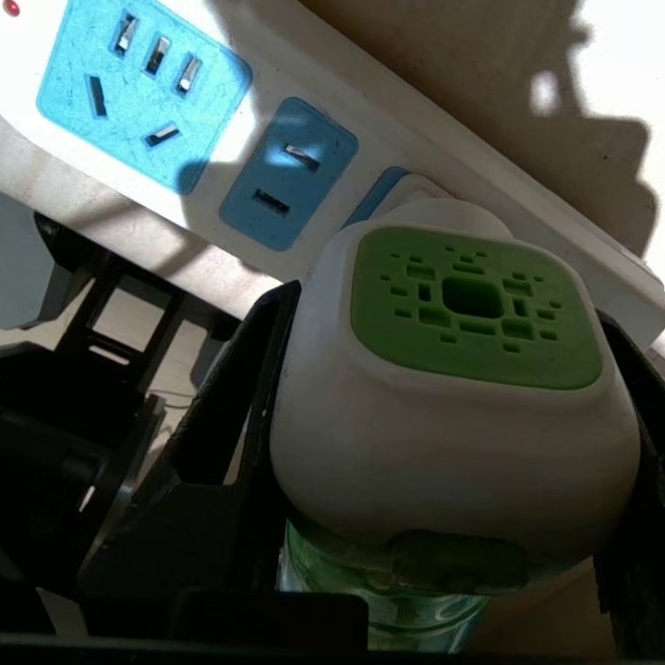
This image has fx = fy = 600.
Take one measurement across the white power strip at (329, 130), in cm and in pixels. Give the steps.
True span ~ 5.4 cm
Edge pixels: (256, 265), (370, 57)
Span in pixels = sqrt((370 - 256)**2 + (265 - 57)**2) = 237 px
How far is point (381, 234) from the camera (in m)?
0.094
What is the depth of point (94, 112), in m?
0.124
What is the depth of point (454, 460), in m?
0.072
